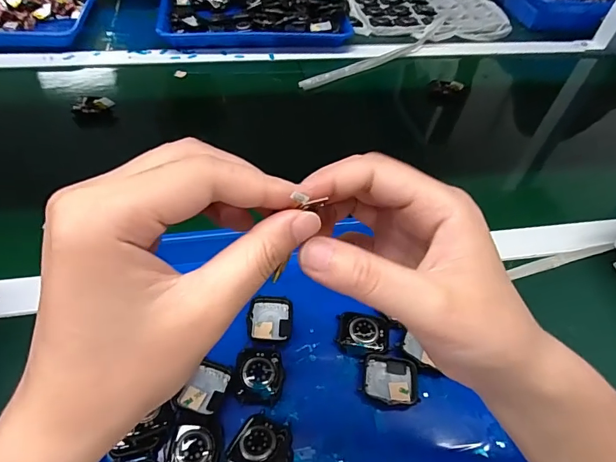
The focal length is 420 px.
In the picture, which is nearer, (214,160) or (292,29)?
(214,160)

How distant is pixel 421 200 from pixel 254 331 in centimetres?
22.1

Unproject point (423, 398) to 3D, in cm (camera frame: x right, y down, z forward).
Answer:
(9.1, 13.3, 33.9)

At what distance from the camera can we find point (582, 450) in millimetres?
212

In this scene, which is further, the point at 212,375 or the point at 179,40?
the point at 179,40

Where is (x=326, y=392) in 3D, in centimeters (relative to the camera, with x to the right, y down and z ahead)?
(1.4, 12.7, 33.2)

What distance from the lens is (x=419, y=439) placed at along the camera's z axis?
324 mm

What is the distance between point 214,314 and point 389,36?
78.2 centimetres

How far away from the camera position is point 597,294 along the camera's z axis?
44.4 cm

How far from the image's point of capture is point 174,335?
0.432 ft

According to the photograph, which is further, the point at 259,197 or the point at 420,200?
the point at 420,200

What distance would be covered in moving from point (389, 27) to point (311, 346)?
680mm

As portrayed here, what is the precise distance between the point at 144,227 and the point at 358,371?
0.262 metres

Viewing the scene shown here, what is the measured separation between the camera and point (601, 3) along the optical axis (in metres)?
0.833

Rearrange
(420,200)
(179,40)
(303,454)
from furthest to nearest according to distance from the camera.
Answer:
1. (179,40)
2. (303,454)
3. (420,200)

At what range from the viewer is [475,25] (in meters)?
0.821

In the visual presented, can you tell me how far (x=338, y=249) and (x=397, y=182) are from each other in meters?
0.040

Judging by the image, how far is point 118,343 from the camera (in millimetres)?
124

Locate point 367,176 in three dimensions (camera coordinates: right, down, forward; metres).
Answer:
(0.025, -0.023, 0.184)

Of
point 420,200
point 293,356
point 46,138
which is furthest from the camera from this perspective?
point 46,138

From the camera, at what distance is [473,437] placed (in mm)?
324

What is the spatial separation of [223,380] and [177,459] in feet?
0.204

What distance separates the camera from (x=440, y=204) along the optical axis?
18.2 cm
